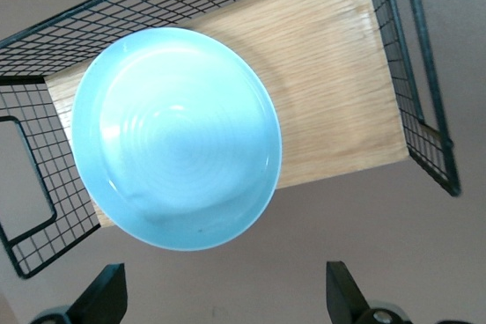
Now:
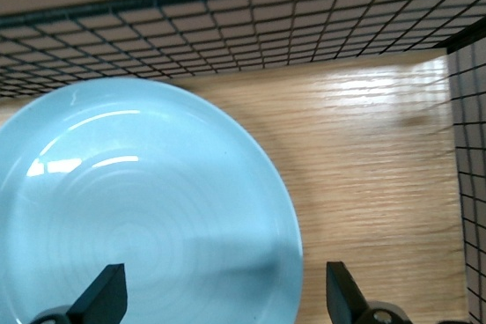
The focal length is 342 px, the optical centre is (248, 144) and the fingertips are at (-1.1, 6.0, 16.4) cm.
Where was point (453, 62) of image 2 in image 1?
out of view
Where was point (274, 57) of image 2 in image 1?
out of view
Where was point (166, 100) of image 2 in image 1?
[178, 39]
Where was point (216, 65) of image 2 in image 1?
[200, 7]
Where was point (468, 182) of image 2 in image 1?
[389, 50]
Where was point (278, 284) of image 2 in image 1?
[269, 148]
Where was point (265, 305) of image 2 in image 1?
[265, 162]
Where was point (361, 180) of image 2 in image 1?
[315, 65]
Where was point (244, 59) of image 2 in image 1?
out of view
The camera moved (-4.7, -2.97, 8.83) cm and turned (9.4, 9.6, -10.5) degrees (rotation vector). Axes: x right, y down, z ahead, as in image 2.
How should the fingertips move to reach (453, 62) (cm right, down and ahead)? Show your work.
Same point in image 1: out of view, so can't triangulate
Estimated depth ≈ 17.1 cm
Right of the camera ≈ 10.4 cm
Down from the camera ≈ -4.2 cm
Offset = (right, down, depth) − fingertips = (10.4, -4.2, 17.1) − (-1.1, 6.0, 16.4) = (11.5, -10.2, 0.7) cm
Would closing now pinch that exact spot? no
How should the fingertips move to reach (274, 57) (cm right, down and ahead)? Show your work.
Same point in image 1: out of view, so can't triangulate
Estimated depth ≈ 16.5 cm
Right of the camera = (x − centre x) × depth ÷ focal length = (274 − 248) × 16.5 ÷ 342 = 1.3 cm
Down from the camera = (y − centre y) × depth ÷ focal length = (57 − 144) × 16.5 ÷ 342 = -4.2 cm
Offset = (right, down, depth) − fingertips = (1.3, -4.2, 16.5) − (-1.1, 6.0, 16.4) = (2.4, -10.2, 0.1) cm
Would closing now pinch that exact spot? no
